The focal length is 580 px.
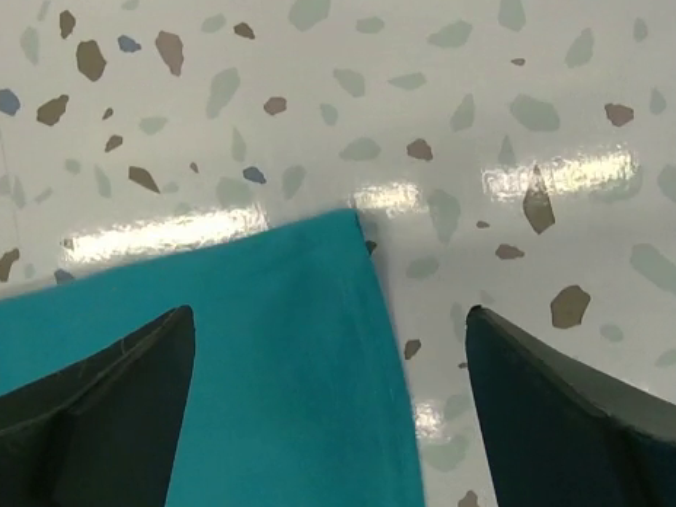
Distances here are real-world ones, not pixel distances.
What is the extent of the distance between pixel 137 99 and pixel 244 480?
0.606ft

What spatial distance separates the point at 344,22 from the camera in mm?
243

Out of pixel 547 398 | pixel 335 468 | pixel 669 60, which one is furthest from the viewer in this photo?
pixel 335 468

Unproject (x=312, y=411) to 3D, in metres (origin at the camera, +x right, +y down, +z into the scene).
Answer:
(-0.012, 0.072, 0.261)

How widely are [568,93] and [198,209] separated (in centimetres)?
16.6

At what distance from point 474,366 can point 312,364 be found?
0.13 metres

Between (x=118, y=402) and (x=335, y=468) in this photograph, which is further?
(x=335, y=468)

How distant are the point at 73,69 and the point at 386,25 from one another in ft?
0.49

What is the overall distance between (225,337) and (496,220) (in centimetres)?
13.2

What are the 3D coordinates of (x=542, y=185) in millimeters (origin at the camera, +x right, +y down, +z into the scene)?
(84, -28, 234)

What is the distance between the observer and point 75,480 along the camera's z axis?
80 millimetres

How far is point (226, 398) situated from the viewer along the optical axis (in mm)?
268

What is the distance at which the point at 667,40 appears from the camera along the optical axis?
0.22 m

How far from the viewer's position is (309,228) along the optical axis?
0.25 meters

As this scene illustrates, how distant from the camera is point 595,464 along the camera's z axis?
0.08 m

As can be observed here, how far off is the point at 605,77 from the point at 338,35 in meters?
0.11

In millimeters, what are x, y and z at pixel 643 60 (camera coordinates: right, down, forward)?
(120, -76, 223)

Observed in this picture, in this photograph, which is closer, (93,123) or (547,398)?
(547,398)

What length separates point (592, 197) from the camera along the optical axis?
0.759 feet

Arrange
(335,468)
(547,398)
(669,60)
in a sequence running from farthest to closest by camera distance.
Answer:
(335,468)
(669,60)
(547,398)

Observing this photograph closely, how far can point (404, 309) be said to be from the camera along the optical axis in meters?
0.25

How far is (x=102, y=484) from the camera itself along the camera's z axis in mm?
90

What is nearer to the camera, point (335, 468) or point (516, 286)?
point (516, 286)
